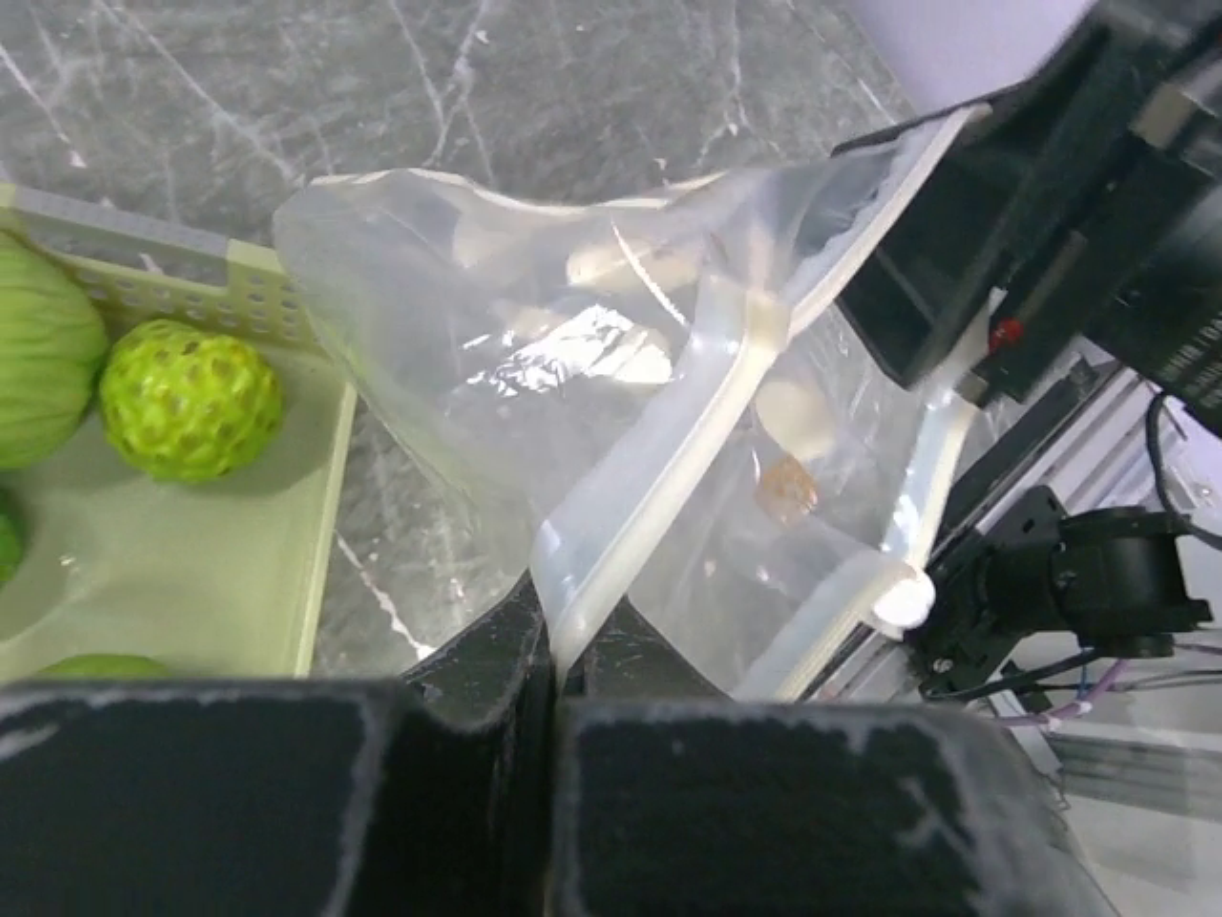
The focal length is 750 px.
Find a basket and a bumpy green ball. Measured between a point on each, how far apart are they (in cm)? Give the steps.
Basket: pixel (201, 577), depth ≈ 36.3 cm
Bumpy green ball: pixel (193, 400), depth ≈ 31.3 cm
Gap in the image plane ≈ 8.6 cm
Depth gap = 36.3 - 31.3 = 5.0 cm
Total distance = √(gap in the image plane² + depth gap²) = √(8.6² + 5.0²) = 9.9 cm
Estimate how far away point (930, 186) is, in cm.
17.9
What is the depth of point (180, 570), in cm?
36.0
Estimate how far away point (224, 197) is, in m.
0.41
